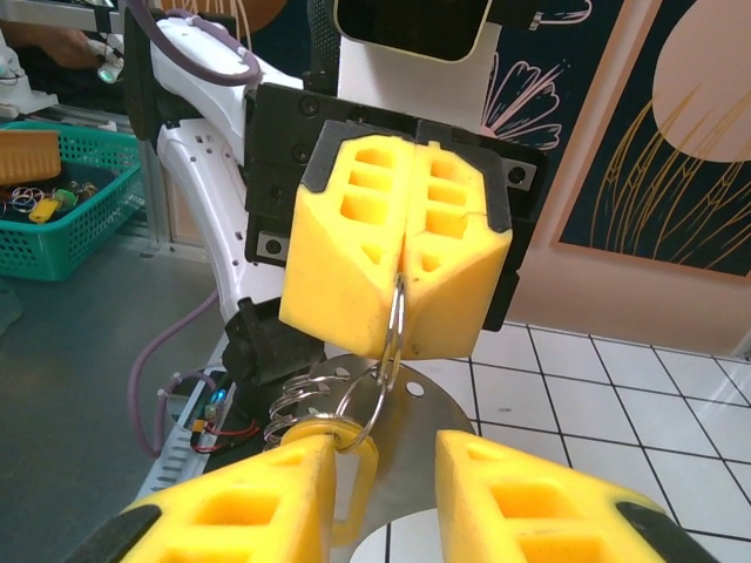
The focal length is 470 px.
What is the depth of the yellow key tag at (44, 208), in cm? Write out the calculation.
Physical span ≈ 3.8 cm
Opposite edges: (34, 221), (53, 199)
Span in pixels = √((53 - 34)² + (221 - 199)²) = 29 px
Depth = focal length × physical span / span in pixels = 470 × 3.8 / 29 = 61.6 cm
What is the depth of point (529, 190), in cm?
16.2
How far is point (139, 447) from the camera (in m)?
0.45
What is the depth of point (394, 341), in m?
0.09
